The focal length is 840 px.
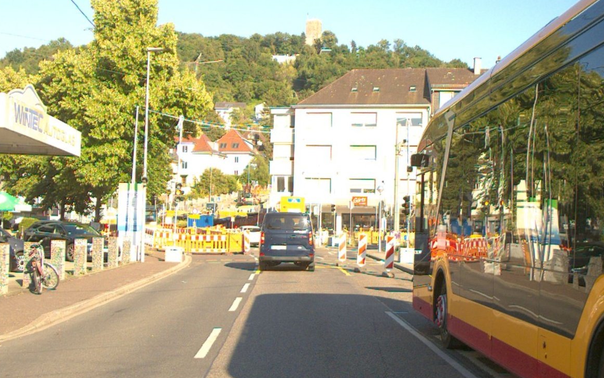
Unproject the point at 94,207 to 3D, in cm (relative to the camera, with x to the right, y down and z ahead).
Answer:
(-1380, 117, 5536)

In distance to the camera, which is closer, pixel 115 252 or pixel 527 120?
pixel 527 120

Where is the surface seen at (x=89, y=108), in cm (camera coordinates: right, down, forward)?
(-1078, -388, 4246)

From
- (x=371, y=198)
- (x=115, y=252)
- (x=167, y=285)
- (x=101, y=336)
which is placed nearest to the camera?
(x=101, y=336)

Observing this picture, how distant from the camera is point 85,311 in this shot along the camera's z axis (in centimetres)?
1591

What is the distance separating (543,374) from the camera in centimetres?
684

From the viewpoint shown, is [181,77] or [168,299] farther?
[181,77]

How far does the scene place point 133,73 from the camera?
147ft

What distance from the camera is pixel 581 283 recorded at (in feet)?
19.9

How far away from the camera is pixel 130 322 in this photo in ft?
44.8

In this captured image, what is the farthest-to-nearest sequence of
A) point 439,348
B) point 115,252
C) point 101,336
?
point 115,252
point 101,336
point 439,348

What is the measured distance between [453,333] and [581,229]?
4.77 m

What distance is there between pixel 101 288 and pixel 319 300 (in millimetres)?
5405

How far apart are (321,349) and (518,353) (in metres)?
3.39

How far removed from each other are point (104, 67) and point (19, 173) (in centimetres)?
2347

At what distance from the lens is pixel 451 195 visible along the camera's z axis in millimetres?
11270

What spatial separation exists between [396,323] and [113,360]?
5459 mm

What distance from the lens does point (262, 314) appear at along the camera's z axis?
14728mm

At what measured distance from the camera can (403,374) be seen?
868cm

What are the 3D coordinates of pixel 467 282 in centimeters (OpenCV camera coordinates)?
(192, 103, 973)

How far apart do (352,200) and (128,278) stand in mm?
54601

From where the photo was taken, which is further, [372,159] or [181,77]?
[372,159]

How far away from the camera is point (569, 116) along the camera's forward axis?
673 centimetres
